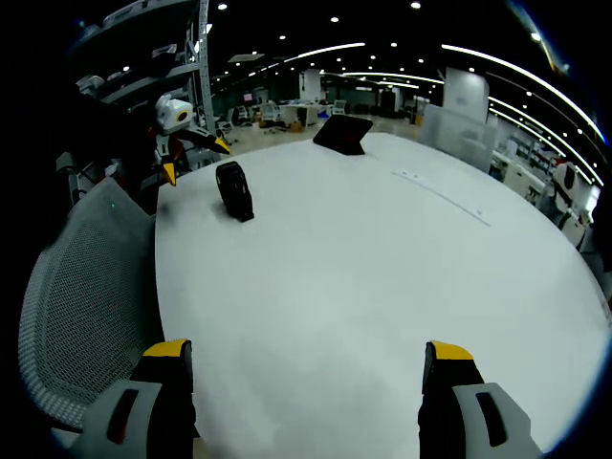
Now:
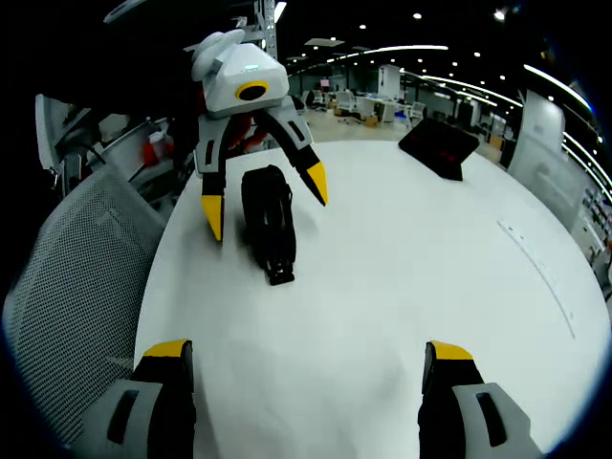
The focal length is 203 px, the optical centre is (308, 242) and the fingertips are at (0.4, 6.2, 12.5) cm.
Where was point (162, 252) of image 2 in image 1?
[159, 252]
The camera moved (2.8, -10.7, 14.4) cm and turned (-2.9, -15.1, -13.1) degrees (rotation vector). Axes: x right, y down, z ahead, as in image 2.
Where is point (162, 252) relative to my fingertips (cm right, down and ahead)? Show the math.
Match in image 1: (159, 252)
Lens distortion: significant, but it mostly cancels in the depth
Corrected for the turn = (159, 252) rotated by (2.9, 15.1, 13.1) degrees = (231, 217)
Disparity in x = 231 − 162 = 69 px
Pixels from centre = 231 − 308 = -77 px
Depth = (focal length × move right − pixels from centre × move ahead) / disparity = (203 × 2.8 − (-77) × 14.4) / 69 = (568.4 − (-1108.8)) / 69 = 1677.2 / 69 = 24.3 cm
Right of the camera ≈ -21.7 cm
Down from the camera ≈ 1.5 cm
Offset = (right, down, depth) − fingertips = (-21.7, 1.5, 24.3) − (0.4, 6.2, 12.5) = (-22.1, -4.7, 11.8) cm
Between the fingers? no
